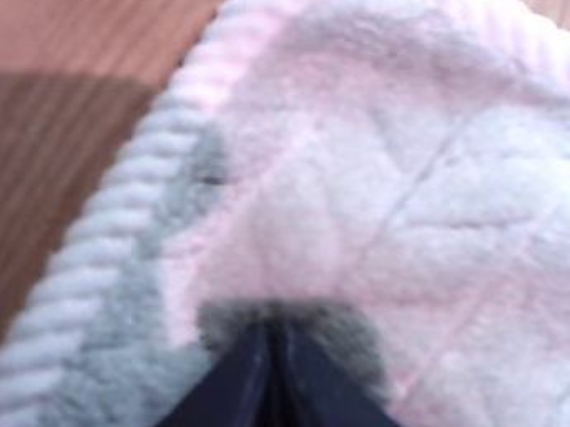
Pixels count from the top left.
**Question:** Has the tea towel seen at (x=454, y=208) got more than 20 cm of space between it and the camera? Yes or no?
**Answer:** no

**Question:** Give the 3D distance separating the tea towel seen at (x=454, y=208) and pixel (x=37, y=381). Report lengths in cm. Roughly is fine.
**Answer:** 8 cm

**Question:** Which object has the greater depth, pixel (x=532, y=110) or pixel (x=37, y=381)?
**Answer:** pixel (x=532, y=110)

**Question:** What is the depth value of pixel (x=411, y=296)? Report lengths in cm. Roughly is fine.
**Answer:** 13 cm

